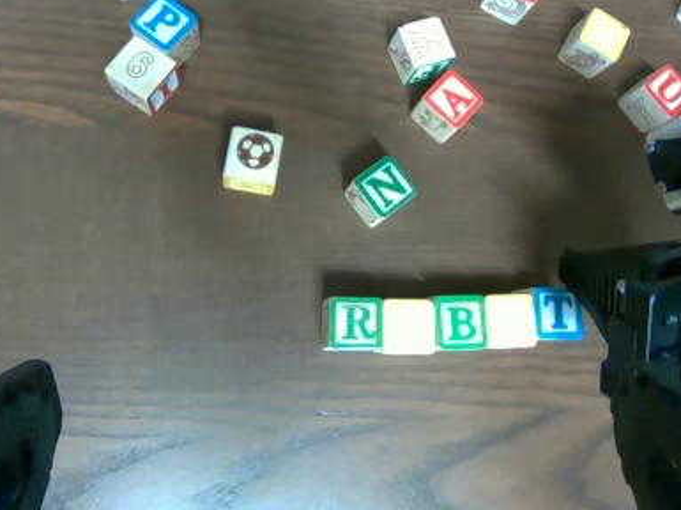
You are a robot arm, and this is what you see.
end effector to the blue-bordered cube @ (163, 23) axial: 27.8 cm.
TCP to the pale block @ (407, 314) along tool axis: 18.8 cm.
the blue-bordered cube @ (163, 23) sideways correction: Left: 9.9 cm.
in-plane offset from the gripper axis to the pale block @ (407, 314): Right: 4.4 cm and down: 13.1 cm.
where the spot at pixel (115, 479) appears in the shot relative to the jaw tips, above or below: Below.
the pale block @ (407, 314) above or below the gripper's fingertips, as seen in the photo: Above.
